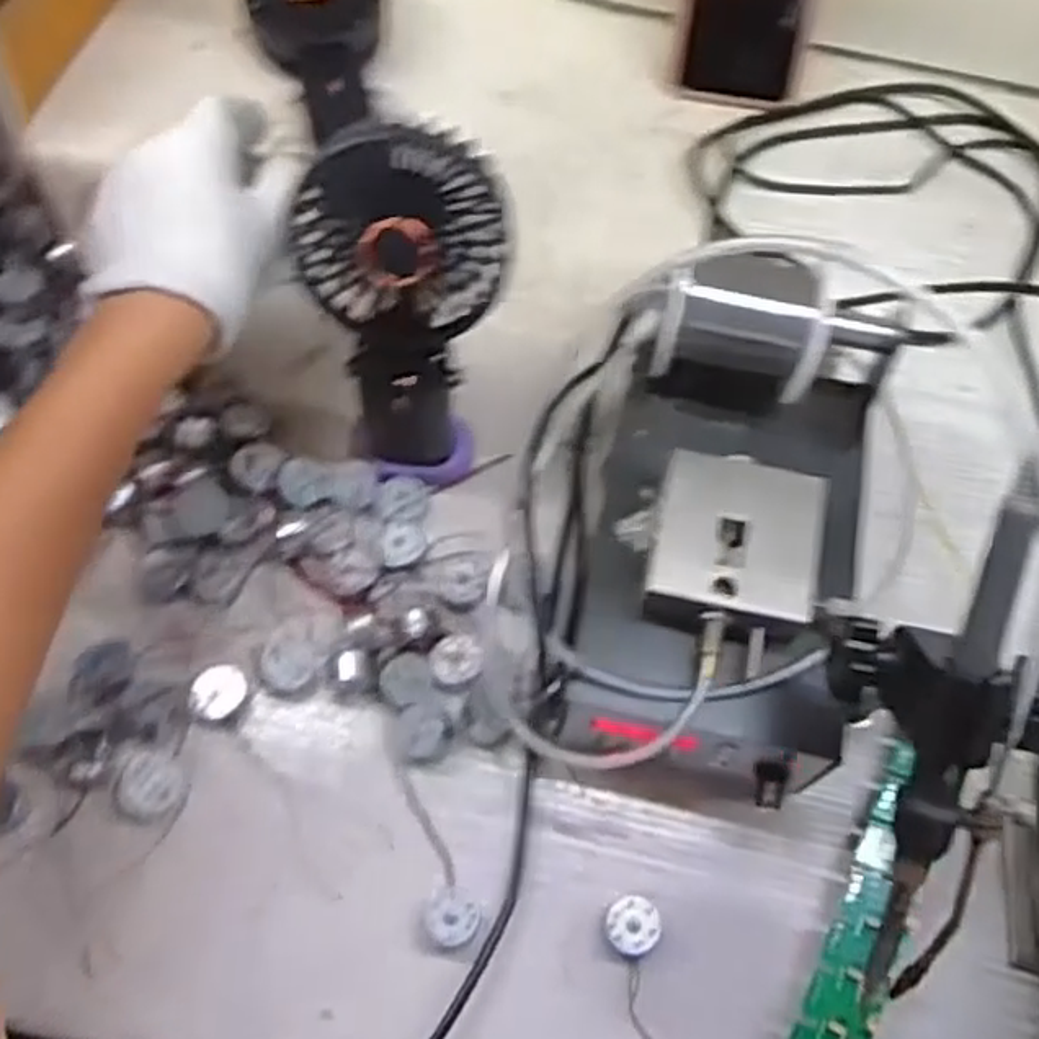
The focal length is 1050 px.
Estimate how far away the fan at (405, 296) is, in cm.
45.6
